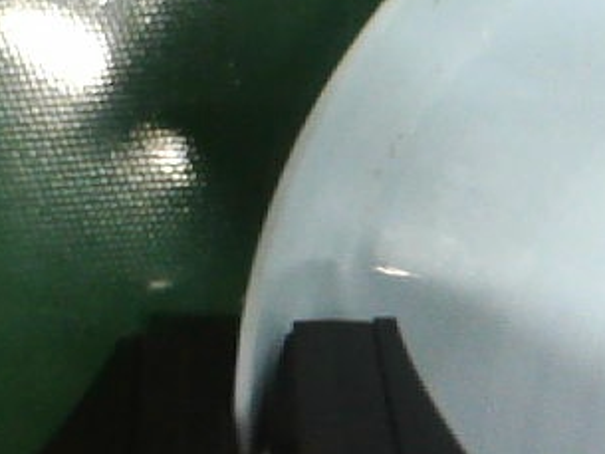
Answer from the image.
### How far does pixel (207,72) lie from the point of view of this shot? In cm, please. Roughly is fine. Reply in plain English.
The range from the camera to pixel (207,72) is 13 centimetres.

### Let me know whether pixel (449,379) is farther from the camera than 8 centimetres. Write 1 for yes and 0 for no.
1

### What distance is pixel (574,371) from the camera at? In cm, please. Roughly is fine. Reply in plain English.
Looking through the camera, pixel (574,371) is about 14 centimetres away.

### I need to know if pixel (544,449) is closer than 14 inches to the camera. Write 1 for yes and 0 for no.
1

